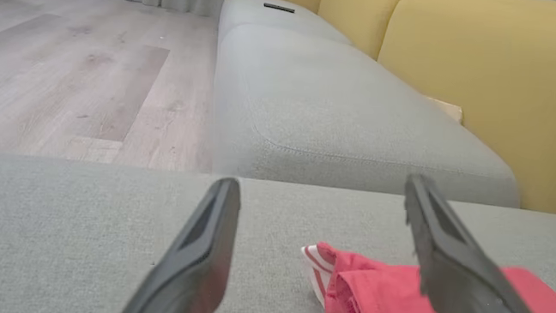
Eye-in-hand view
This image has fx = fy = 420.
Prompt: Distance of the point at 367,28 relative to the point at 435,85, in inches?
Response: Approximately 27.8 inches.

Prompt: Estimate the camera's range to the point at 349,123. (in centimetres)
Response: Maybe 75.8 centimetres.

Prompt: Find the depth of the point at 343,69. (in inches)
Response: I'd say 43.6 inches.

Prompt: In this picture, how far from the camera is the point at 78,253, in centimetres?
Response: 31.1 centimetres from the camera.

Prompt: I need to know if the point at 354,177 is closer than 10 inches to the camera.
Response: No

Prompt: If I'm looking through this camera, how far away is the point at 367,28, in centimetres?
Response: 184.8 centimetres.

